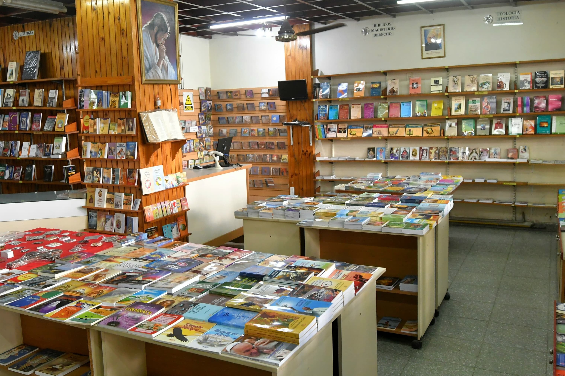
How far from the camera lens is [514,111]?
26.6 feet

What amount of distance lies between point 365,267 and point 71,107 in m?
6.14

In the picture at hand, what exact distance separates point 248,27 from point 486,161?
17.0 feet

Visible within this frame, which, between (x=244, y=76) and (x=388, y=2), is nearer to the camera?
(x=388, y=2)

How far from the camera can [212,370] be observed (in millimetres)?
2579

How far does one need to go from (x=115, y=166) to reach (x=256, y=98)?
16.7ft

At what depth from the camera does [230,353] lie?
2.08 metres

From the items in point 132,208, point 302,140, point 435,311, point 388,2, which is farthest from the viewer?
point 302,140

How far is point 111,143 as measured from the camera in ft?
18.8

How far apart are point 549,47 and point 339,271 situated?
6778mm

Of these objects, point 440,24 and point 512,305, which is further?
point 440,24

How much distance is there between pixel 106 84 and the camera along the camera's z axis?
217 inches

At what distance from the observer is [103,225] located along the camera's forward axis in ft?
19.3

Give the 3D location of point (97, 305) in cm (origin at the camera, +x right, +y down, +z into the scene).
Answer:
(-101, 64, 263)

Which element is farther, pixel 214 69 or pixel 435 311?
pixel 214 69

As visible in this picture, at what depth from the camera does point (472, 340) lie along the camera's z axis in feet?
14.0

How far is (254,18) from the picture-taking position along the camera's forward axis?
27.8 ft

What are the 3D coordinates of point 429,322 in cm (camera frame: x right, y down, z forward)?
(129, 118, 435)

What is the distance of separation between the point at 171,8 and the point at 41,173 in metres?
4.22

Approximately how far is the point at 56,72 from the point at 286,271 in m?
6.54

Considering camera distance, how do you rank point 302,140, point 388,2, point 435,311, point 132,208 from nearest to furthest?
point 435,311 → point 132,208 → point 388,2 → point 302,140

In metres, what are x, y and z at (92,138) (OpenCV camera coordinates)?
(-2.39, -0.62, 5.98)

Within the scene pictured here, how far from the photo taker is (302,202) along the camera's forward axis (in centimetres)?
507
